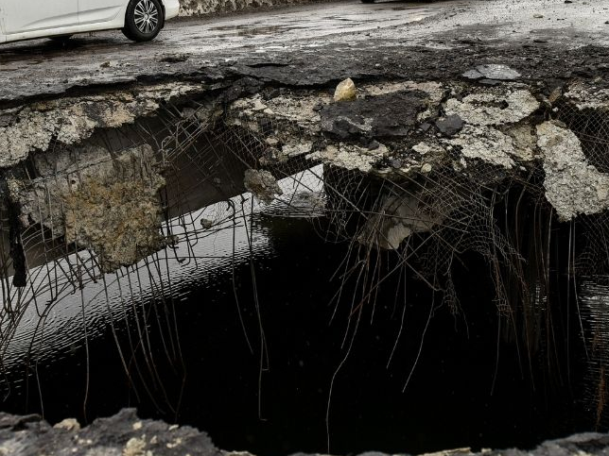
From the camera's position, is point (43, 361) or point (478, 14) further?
point (478, 14)

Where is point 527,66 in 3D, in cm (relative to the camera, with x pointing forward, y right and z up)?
(539, 158, 115)

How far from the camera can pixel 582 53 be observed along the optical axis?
5.76 m

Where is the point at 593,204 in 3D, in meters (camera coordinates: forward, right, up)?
(4.76, 1.79, 0.15)

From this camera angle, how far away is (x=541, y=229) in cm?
524

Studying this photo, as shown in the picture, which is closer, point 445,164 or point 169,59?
point 445,164

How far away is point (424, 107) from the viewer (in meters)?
5.07

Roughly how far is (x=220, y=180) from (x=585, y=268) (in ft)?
9.66

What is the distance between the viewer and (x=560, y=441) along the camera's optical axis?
2011 millimetres

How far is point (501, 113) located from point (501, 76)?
42 centimetres

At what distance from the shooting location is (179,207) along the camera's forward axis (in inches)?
234

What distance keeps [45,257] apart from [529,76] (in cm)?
344

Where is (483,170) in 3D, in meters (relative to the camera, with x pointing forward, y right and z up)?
(4.73, 1.11, 0.36)

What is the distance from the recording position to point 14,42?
795cm

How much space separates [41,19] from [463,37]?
13.7 ft

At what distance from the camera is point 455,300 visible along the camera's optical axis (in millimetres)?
5201

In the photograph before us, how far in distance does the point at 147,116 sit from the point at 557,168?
9.05 ft

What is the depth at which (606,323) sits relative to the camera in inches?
267

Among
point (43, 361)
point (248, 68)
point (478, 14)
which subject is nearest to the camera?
point (248, 68)

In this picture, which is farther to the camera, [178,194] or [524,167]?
[178,194]

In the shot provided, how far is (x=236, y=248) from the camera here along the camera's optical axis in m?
10.4

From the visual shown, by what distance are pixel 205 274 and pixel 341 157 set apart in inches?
186

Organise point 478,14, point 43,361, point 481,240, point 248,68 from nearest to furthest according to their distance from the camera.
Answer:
point 481,240 → point 248,68 → point 43,361 → point 478,14
